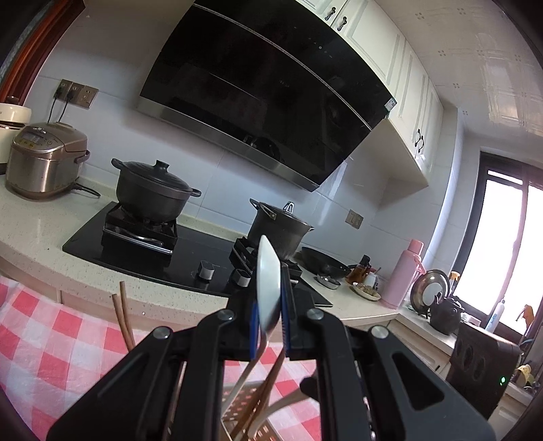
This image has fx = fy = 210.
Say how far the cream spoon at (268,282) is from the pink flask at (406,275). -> Around 113.2 centimetres
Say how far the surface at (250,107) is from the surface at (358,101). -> Around 44.9 centimetres
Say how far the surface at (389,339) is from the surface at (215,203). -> Around 92.8 centimetres
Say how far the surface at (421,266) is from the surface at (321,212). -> Around 67.8 centimetres
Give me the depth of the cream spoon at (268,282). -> Around 9.7 centimetres
